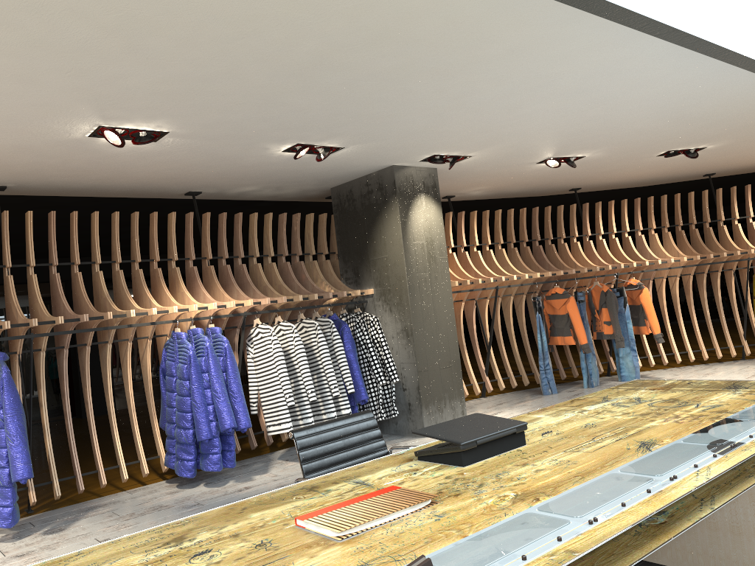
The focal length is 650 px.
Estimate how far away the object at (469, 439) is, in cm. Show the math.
Edge pixels: (415, 455), (527, 423)
Real size: about 43.7 cm
Apparent size = sqrt((527 - 415)^2 + (455 - 423)^2) = 116 px
Distance = focal length * real size / apparent size = 650 * 43.7 / 116 = 244.9 cm
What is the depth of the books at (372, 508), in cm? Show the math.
Edge pixels: (311, 530), (426, 493)
Real size: about 34.4 cm
Apparent size = sqrt((426 - 311)^2 + (530 - 493)^2) = 121 px
Distance = focal length * real size / apparent size = 650 * 34.4 / 121 = 184.8 cm
